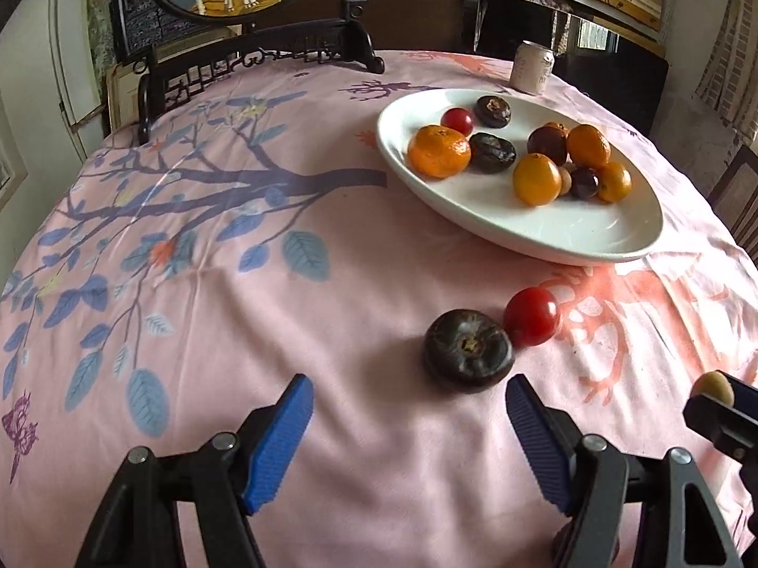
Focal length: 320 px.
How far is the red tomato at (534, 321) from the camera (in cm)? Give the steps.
Real size ≈ 2.8 cm
Endpoints: (517, 292), (546, 341)
Apparent size = √((546 - 517)² + (341 - 292)²) = 57 px
Depth = focal length · real size / apparent size = 320 · 2.8 / 57 = 15.7 cm
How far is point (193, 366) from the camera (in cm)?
13.6
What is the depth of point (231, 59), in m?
0.343
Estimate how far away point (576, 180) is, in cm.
22.5
